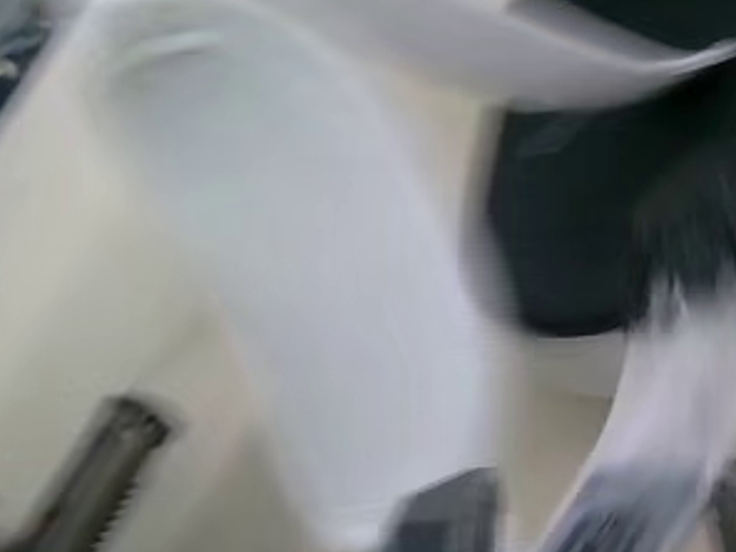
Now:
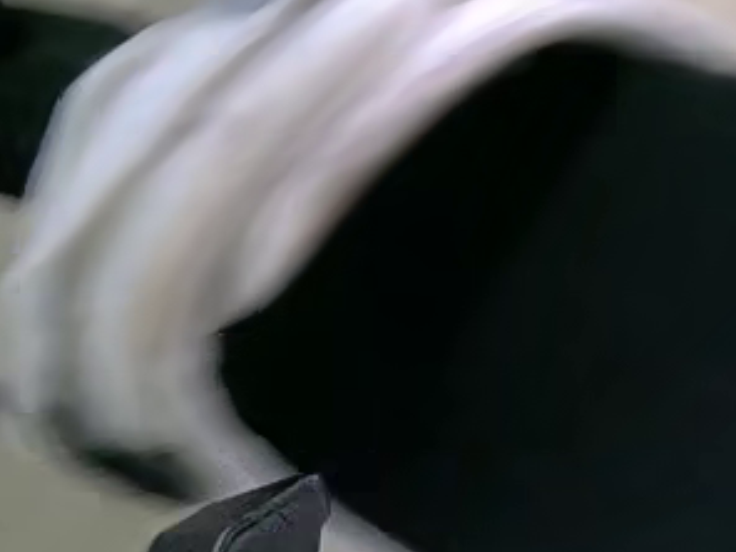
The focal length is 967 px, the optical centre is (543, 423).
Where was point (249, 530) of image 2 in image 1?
on the gripper
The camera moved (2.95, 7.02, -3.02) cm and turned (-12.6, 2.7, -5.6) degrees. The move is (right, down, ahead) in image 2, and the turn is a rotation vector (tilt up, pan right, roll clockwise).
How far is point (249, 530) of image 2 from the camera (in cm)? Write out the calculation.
Same point in image 1: it moves with the camera, so can't triangulate
Depth by eye: about 8.3 cm
